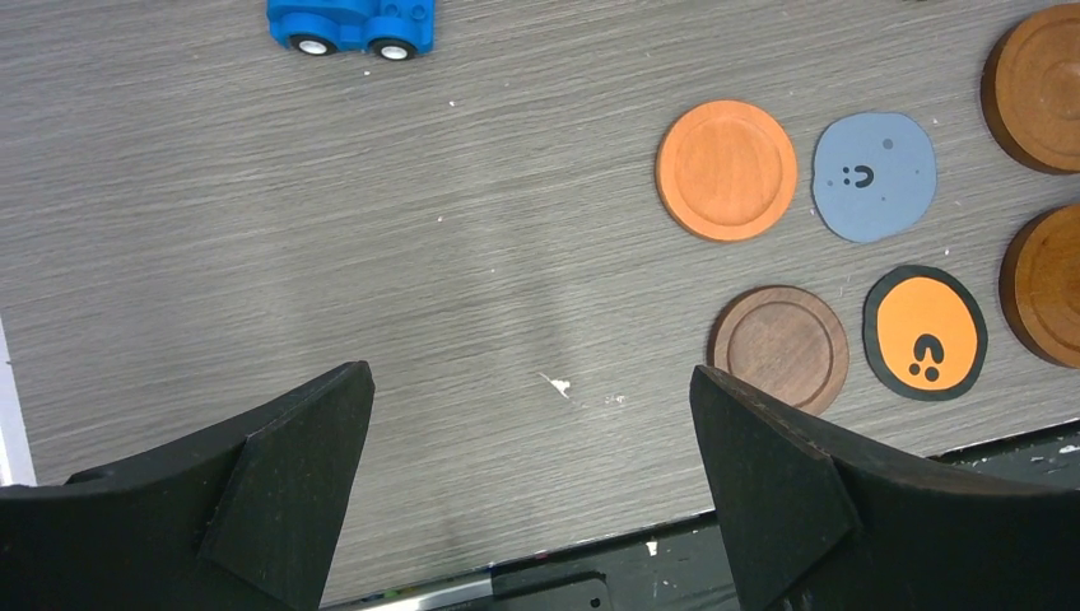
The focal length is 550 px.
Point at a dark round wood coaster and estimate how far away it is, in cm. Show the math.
Position in the image: (777, 334)
Endpoints: (724, 310), (845, 372)
Apparent size = √((845 - 724)² + (372 - 310)²) = 136 px
Physical size ≈ 8.8 cm
Distance from the camera = focal length · physical size / apparent size = 550 · 8.8 / 136 = 35.6 cm
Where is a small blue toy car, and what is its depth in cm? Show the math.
Position in the image: (383, 28)
Endpoints: (270, 30), (433, 30)
Apparent size = 433 - 270 = 163 px
Physical size ≈ 9.4 cm
Distance from the camera = focal length · physical size / apparent size = 550 · 9.4 / 163 = 31.7 cm
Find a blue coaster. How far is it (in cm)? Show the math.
Position in the image: (875, 164)
Endpoints: (874, 113), (874, 241)
Apparent size = 241 - 113 = 128 px
Physical size ≈ 8.3 cm
Distance from the camera = focal length · physical size / apparent size = 550 · 8.3 / 128 = 35.7 cm
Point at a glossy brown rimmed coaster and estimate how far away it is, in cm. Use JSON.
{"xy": [1033, 64], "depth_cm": 35.3}
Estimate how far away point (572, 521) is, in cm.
34.3
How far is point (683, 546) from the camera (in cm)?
34.6
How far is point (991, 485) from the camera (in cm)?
6.4
